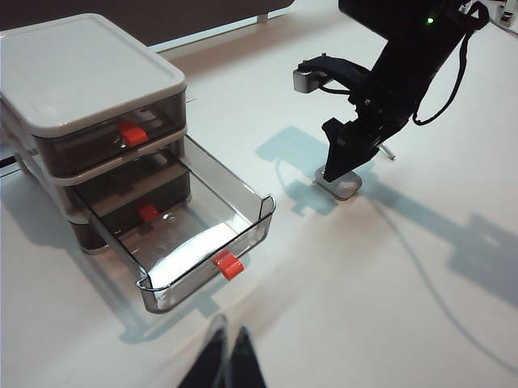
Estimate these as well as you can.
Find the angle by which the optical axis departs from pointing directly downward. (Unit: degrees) 44°
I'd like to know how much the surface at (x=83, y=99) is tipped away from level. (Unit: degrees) 0°
